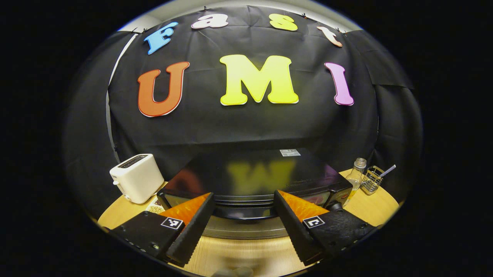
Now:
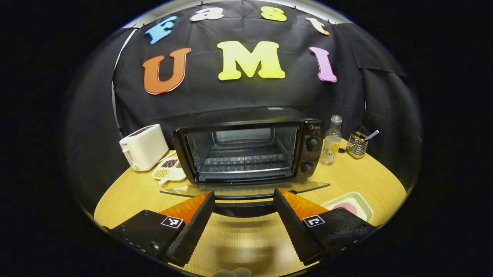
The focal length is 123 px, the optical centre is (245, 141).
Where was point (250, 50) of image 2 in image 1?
[258, 67]
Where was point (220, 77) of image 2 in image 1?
[222, 101]
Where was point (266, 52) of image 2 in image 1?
[277, 70]
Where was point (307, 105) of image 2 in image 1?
[322, 135]
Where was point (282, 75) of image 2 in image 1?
[296, 100]
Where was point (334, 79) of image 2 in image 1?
[351, 102]
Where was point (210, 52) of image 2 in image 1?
[212, 68]
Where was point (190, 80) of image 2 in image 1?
[188, 103]
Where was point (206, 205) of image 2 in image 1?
on the gripper
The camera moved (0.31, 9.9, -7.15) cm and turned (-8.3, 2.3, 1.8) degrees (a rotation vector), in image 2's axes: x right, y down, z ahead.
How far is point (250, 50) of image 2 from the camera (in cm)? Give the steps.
Match in image 1: (258, 67)
Lens distortion: too large to triangulate
Depth ≈ 45.5 cm
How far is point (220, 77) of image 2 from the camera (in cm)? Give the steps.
Match in image 1: (222, 101)
Lens distortion: too large to triangulate
Depth ≈ 48.6 cm
